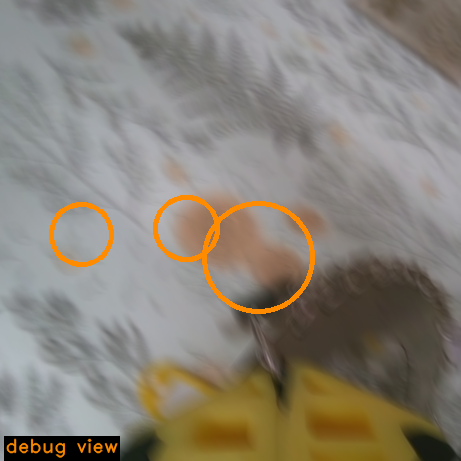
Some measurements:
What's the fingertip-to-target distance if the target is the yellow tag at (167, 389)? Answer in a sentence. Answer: It's 10.6 centimetres.
